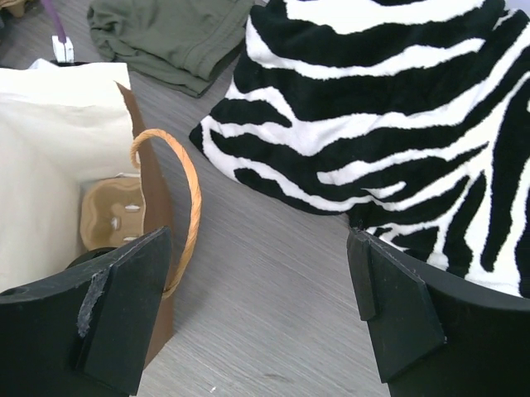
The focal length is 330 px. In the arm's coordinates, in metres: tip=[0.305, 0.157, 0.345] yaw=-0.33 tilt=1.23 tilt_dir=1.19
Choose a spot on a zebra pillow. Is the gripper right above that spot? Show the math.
Zebra pillow: pixel (378, 111)
Going straight down, the gripper lands at: (226, 290)
Error right in the image ≈ 0.158 m
Error up in the image ≈ 0.195 m
Image right, in the arm's axes = (cos(yaw), sin(yaw)) = (cos(-0.33), sin(-0.33)) = (0.946, -0.324)
Image up, in the arm's axes = (-sin(yaw), cos(yaw)) = (0.324, 0.946)
Move = error right × image right + error up × image up = 0.158 × (0.946, -0.324) + 0.195 × (0.324, 0.946) = (0.213, 0.133) m
Target = tip + move = (0.305, 0.157) + (0.213, 0.133) = (0.518, 0.290) m
Length of the move = √(0.213² + 0.133²) = 0.251 m
Lined up (within 0.02 m)? 0.251 ≥ 0.02, so no
